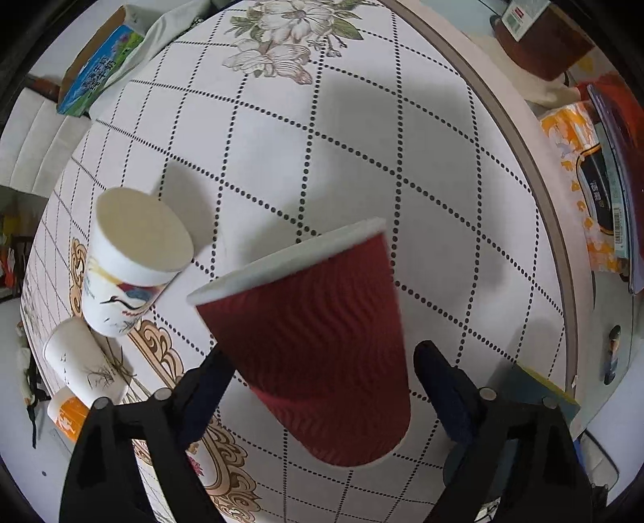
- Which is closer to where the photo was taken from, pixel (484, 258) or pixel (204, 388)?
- Pixel (204, 388)
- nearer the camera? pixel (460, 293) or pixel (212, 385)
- Pixel (212, 385)
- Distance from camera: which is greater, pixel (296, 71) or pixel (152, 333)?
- Pixel (152, 333)
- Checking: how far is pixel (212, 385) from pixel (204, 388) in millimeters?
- Approx. 6 millimetres
